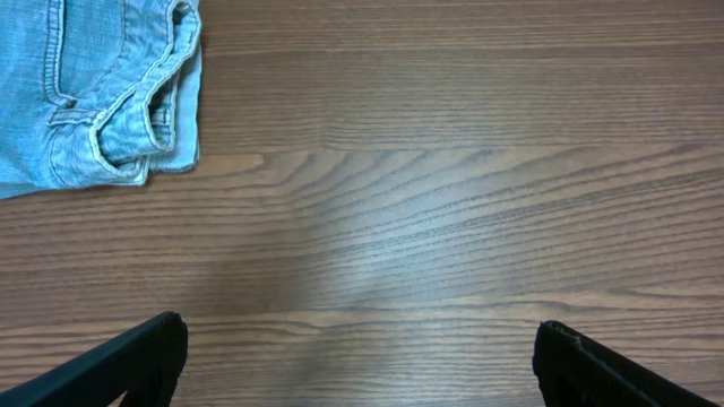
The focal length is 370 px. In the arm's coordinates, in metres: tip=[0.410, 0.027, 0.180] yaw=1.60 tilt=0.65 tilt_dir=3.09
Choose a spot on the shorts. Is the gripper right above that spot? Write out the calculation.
Shorts: at (102, 55)
Spot straight below the gripper: (346, 294)
Error right in the picture ≈ -0.185 m
Error up in the picture ≈ 0.173 m
Picture right, in the arm's axes = (cos(yaw), sin(yaw)) = (cos(1.60), sin(1.60)) = (-0.029, 1.000)
Picture up, in the arm's axes = (-sin(yaw), cos(yaw)) = (-1.000, -0.029)
Move = error right * picture right + error up * picture up = -0.185 * (-0.029, 1.000) + 0.173 * (-1.000, -0.029) = (-0.168, -0.190) m
Goal = tip + move = (0.410, 0.027) + (-0.168, -0.190) = (0.242, -0.163) m
Length of the move = sqrt((-0.168)^2 + (-0.190)^2) = 0.254 m
Lined up (within 0.02 m)? 0.254 >= 0.02, so no
